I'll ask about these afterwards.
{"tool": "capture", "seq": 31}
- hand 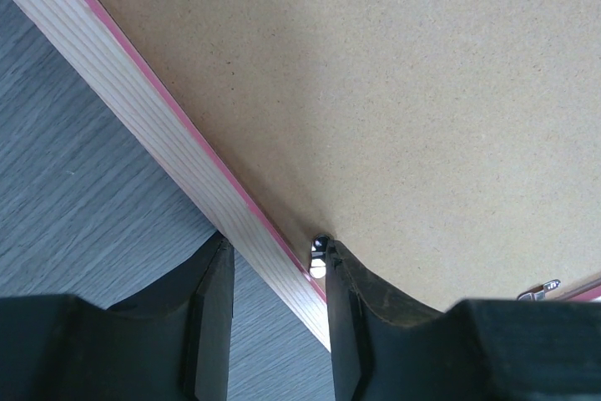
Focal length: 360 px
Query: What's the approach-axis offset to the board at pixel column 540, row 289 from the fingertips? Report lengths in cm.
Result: Roughly 1.1 centimeters.
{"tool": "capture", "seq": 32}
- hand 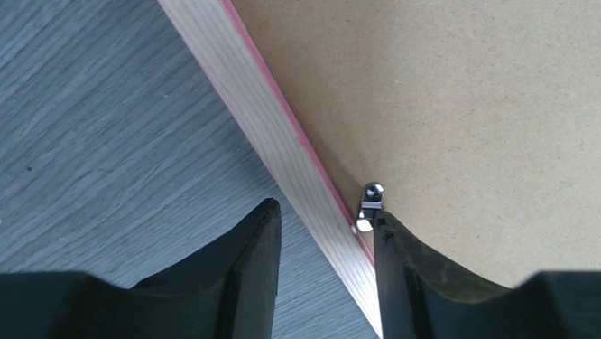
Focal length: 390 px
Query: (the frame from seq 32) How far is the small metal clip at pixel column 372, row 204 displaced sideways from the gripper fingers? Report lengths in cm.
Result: That's 1.6 centimeters right.
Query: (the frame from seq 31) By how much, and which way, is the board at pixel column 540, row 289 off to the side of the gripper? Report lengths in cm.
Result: Looks like 14.8 centimeters right.
